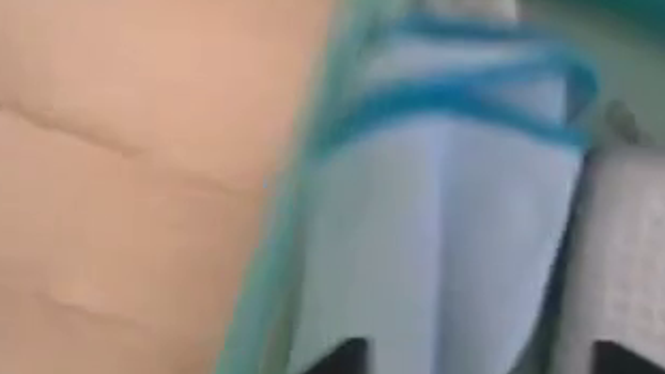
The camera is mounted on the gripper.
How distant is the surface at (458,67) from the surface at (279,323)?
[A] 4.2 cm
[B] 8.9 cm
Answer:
B
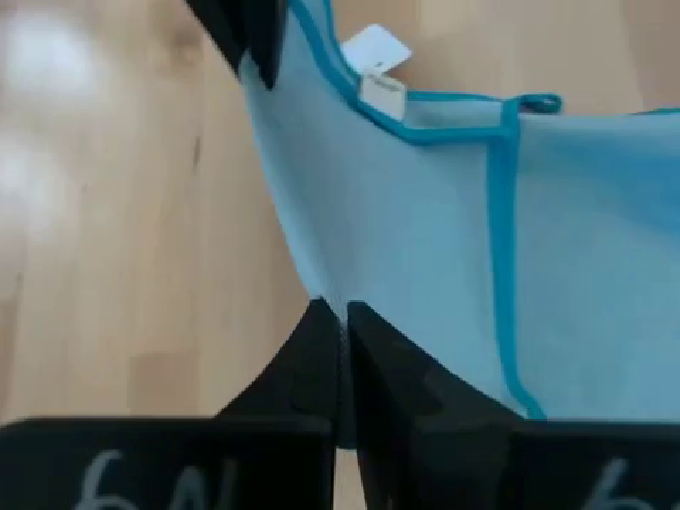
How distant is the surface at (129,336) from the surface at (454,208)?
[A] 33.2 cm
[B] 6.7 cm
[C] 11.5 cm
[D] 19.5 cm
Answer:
D
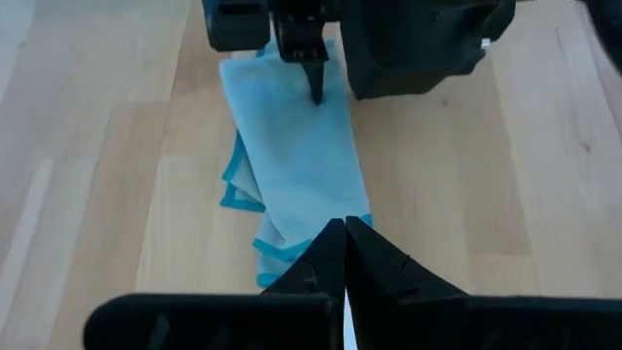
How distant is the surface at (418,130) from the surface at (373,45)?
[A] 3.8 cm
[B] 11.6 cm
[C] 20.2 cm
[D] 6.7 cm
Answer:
B
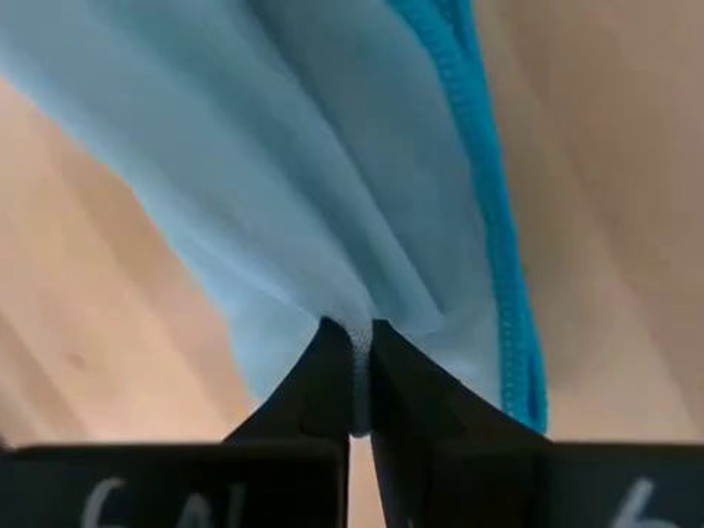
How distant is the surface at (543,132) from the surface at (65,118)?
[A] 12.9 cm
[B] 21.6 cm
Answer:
A
